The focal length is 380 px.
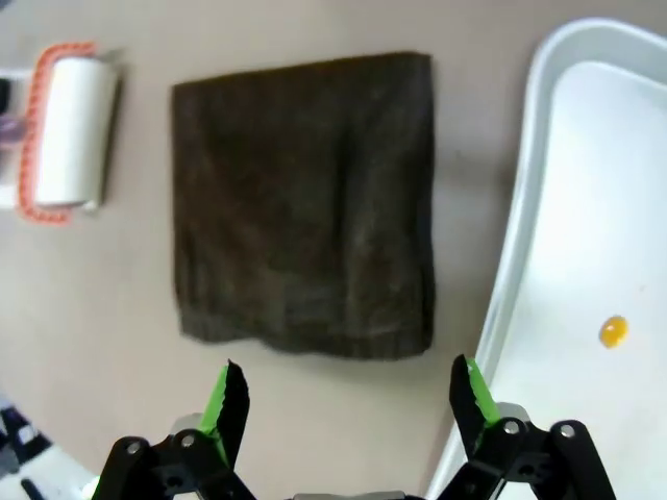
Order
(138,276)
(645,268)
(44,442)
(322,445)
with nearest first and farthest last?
(645,268), (322,445), (138,276), (44,442)

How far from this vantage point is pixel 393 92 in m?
0.17

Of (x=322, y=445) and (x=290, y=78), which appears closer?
(x=290, y=78)

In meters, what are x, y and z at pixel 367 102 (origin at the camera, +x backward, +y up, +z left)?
(-0.180, 0.078, -0.017)

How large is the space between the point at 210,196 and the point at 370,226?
99 mm

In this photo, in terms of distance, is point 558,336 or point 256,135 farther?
point 256,135

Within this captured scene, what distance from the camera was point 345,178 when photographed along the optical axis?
0.19 m

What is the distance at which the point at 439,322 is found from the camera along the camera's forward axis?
0.635ft

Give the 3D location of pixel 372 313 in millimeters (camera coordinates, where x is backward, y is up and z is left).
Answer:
(-190, -28, -19)

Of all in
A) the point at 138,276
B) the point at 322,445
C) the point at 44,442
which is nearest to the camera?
the point at 322,445

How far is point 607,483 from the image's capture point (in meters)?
0.06

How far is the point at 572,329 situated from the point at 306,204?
156 millimetres

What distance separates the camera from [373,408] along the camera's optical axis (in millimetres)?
212

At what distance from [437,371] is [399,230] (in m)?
0.08

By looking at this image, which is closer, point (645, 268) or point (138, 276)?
point (645, 268)

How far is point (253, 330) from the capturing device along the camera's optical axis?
0.21 m

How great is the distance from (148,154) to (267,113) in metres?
0.10

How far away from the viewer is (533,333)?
0.578 ft

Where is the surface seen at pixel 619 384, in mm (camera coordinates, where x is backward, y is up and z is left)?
(-163, -72, -161)

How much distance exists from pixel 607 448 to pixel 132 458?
0.804 feet

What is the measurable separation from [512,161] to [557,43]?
0.212 ft

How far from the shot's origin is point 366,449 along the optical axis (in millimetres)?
218

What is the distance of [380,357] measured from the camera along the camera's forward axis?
0.638 feet
